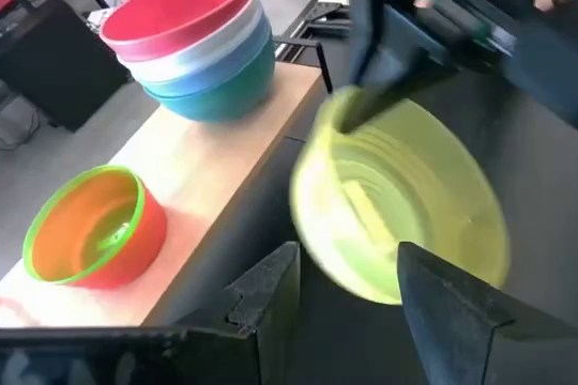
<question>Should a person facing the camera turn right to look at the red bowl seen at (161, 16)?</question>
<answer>yes</answer>
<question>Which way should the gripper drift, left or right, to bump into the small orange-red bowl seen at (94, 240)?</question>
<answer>left</answer>
